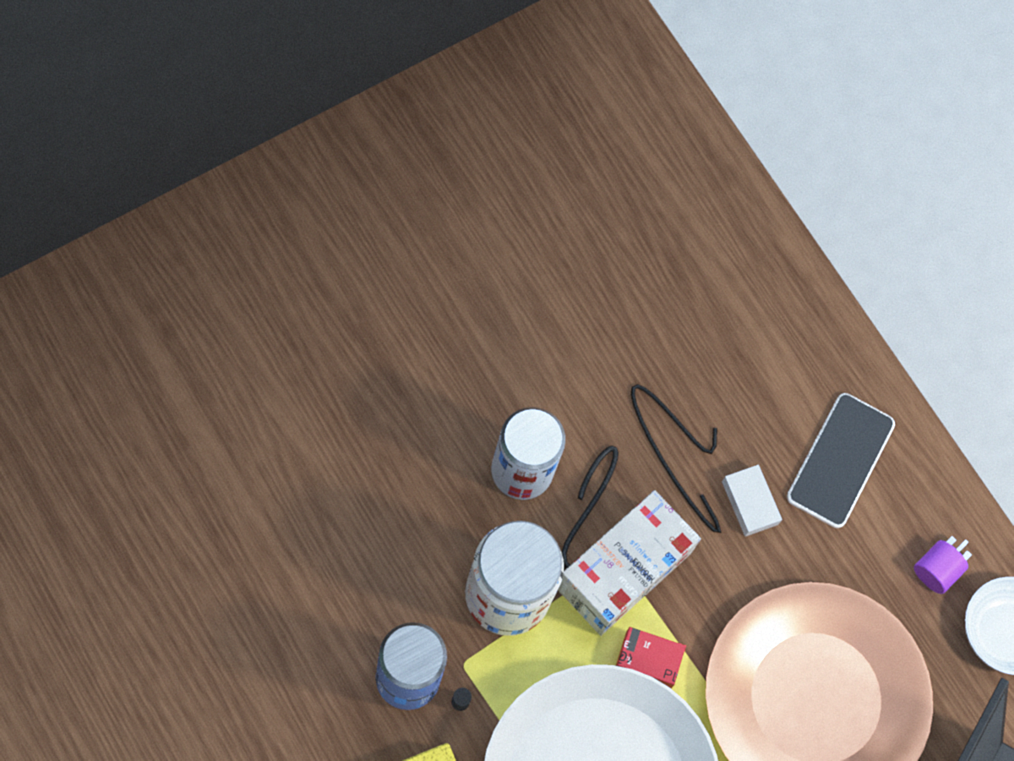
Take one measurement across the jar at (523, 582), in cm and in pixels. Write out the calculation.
Actual span ≈ 8.7 cm
Endpoints: (473, 558), (553, 596)
Span in the image = √((553 − 473)² + (596 − 558)²) = 89 px
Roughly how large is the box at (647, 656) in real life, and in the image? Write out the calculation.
Actual span ≈ 6.2 cm
Endpoints: (621, 648), (678, 667)
Span in the image = √((678 − 621)² + (667 − 648)²) = 60 px
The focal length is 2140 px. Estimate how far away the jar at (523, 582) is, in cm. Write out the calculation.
Distance from the camera = focal length × actual span / span in the image = 2140 × 8.7 / 89 = 209.2 cm
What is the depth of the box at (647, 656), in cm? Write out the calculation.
Distance from the camera = focal length × actual span / span in the image = 2140 × 6.2 / 60 = 221.1 cm
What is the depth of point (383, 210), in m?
2.354
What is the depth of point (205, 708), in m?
2.163
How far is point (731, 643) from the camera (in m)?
2.215
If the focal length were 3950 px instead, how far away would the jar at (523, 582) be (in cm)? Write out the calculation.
Distance from the camera = focal length × actual span / span in the image = 3950 × 8.7 / 89 = 386.1 cm
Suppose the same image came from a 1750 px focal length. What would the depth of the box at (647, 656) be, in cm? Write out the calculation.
Distance from the camera = focal length × actual span / span in the image = 1750 × 6.2 / 60 = 180.8 cm
